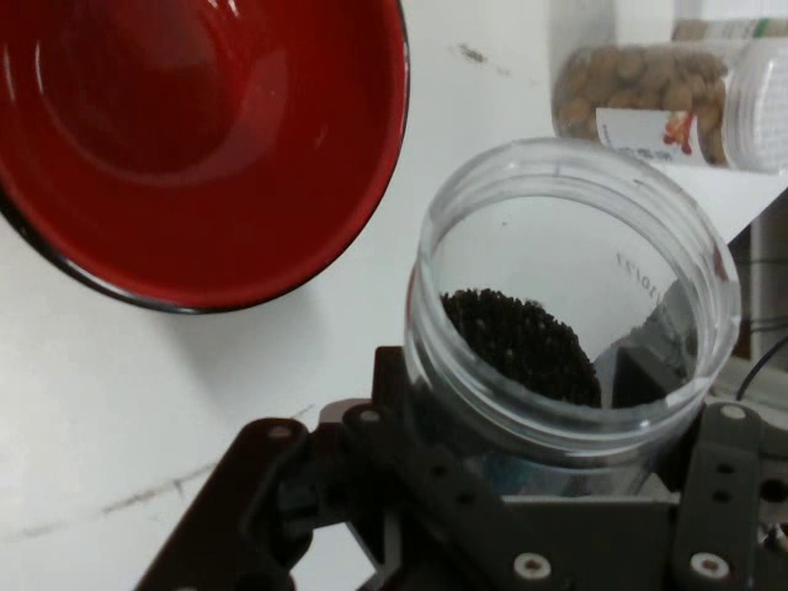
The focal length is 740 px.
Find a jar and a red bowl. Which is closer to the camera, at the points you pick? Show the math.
Jar: pixel (702, 104), depth ≈ 36.8 cm
Red bowl: pixel (201, 148), depth ≈ 29.6 cm
Compare the depths: 29.6 < 36.8
Answer: red bowl
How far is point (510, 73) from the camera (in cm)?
40.7
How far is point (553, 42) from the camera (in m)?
0.423
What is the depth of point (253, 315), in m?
0.337
